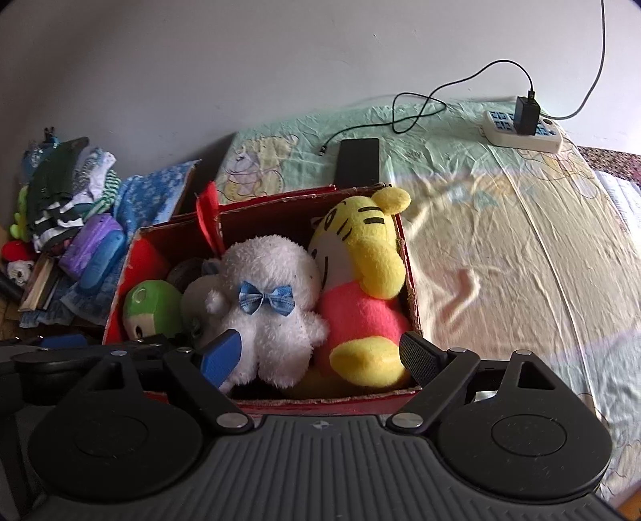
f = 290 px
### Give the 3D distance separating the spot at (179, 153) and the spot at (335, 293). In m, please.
0.705 m

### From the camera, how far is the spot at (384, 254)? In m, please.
Depth: 0.203 m.

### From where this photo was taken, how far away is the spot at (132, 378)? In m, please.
It's 0.065 m away.

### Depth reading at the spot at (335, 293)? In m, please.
Close to 0.228 m.

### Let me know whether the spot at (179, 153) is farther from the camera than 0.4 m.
Yep.

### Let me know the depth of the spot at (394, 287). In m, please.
The spot at (394, 287) sits about 0.204 m away.

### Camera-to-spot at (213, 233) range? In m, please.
It's roughly 0.296 m from the lens.

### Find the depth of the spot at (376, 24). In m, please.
About 0.451 m from the camera.

